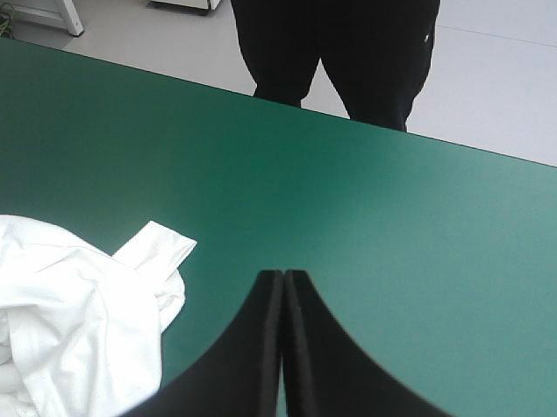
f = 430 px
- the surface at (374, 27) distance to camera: 76.6 cm
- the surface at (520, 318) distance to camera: 48.2 cm
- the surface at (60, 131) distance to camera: 66.4 cm
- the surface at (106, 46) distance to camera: 226.3 cm
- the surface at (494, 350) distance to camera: 46.3 cm
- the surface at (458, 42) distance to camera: 221.6 cm
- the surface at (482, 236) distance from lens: 54.4 cm
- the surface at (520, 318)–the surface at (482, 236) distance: 10.6 cm
